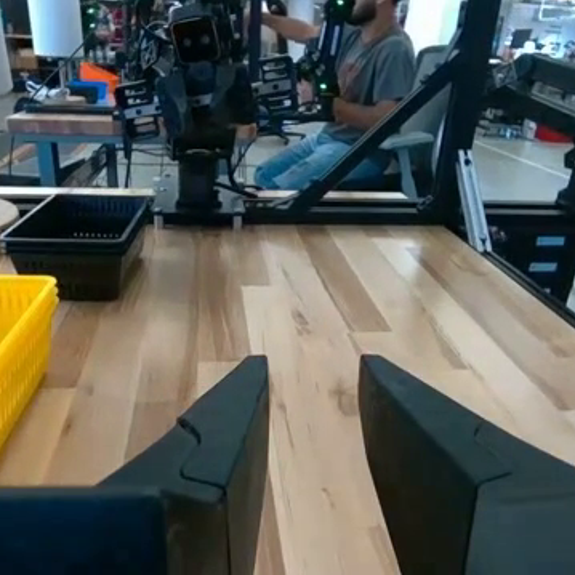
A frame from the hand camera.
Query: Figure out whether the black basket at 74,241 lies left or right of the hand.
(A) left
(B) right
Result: A
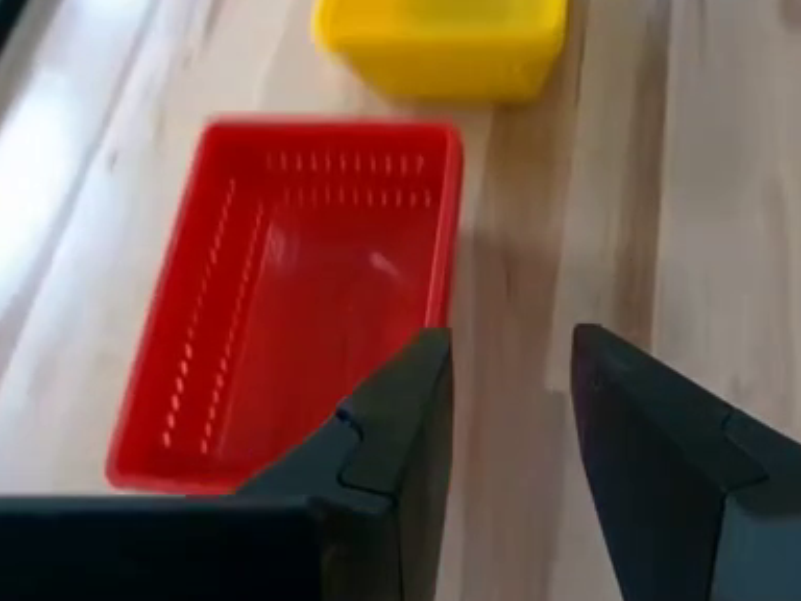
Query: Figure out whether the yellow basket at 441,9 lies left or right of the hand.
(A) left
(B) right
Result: A
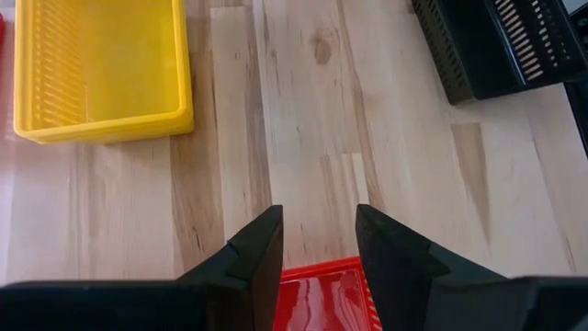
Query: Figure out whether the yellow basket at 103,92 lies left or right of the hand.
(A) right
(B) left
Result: B
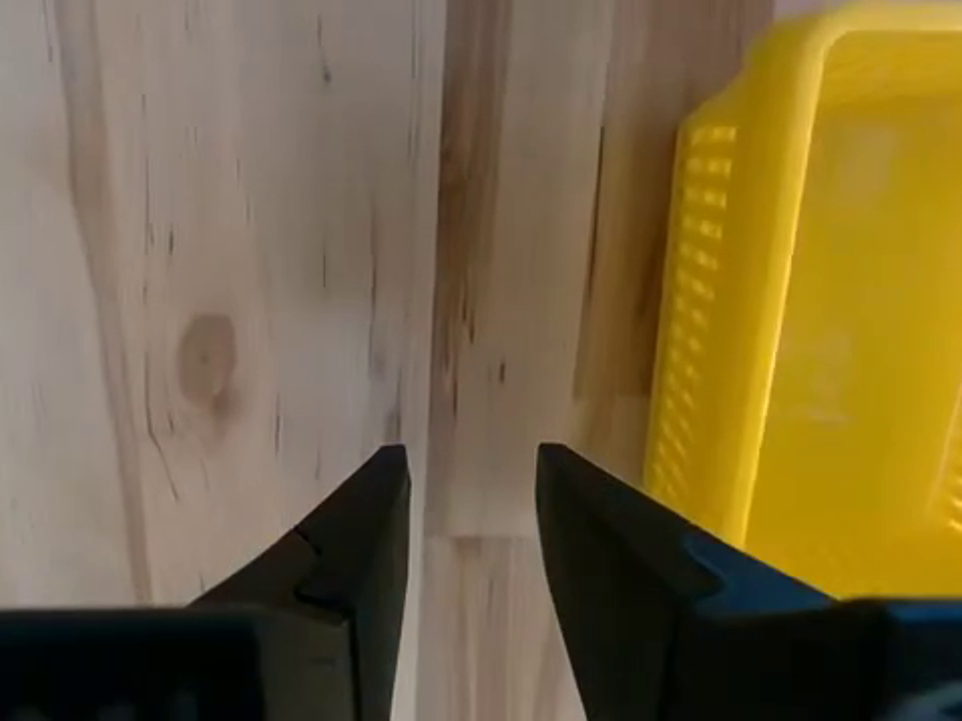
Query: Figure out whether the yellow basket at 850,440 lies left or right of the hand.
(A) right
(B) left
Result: A
